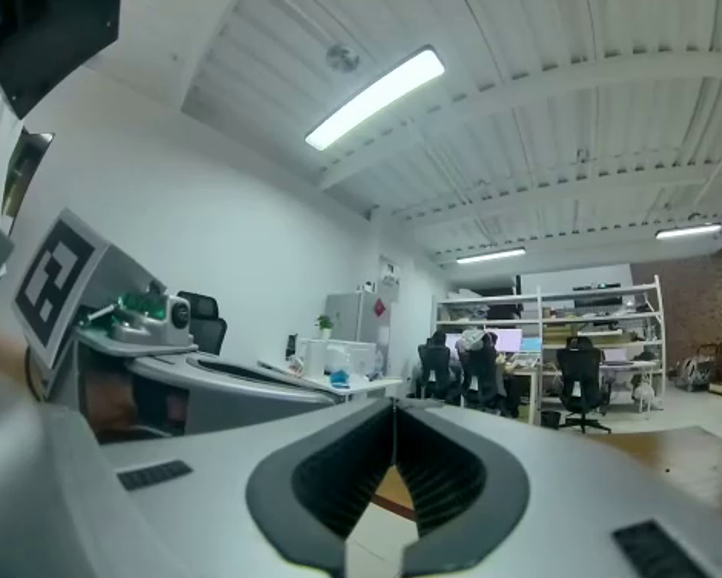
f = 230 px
Comparing pixel (541,282) and pixel (358,377), the smaller distance from the camera belongs to pixel (358,377).
distance from pixel (358,377) to pixel (564,377) is roughly 224 cm
The camera is separated from pixel (564,377) by 185 cm.
Going straight from pixel (318,85) to pixel (286,354) covers 238 cm.
The distance between the camera and pixel (318,85) comes out to 148 cm.
The camera is separated from pixel (403,111) by 164 cm.
Relative to the camera, pixel (518,366) sits at a depth of 241 cm.
The 3D distance between pixel (541,282) and pixel (403,111) comes to 568 cm.
